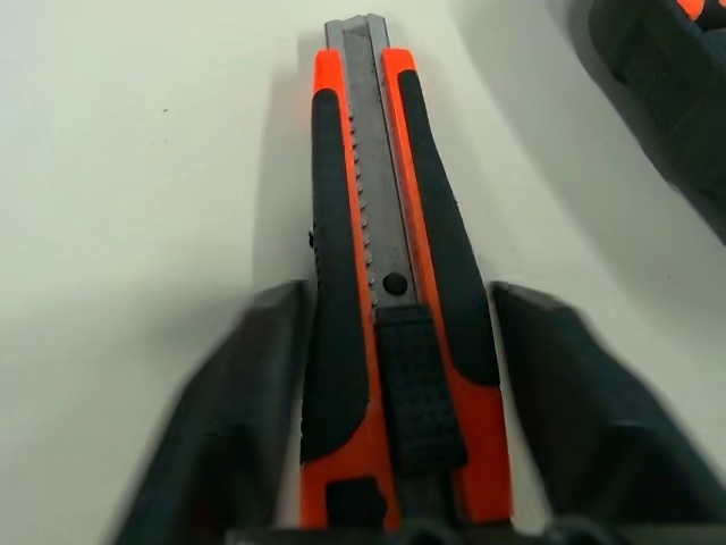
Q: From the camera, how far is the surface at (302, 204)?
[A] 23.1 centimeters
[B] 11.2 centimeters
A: B
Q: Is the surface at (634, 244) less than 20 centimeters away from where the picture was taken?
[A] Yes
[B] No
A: A
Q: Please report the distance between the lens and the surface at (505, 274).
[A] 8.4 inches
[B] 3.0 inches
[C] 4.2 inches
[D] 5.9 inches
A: C
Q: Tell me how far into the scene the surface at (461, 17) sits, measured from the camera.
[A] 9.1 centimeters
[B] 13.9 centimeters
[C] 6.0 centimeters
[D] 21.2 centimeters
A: B
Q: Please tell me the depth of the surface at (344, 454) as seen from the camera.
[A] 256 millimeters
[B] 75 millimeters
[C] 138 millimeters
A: B
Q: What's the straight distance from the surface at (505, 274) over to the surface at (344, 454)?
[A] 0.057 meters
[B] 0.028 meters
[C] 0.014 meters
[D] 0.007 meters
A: A
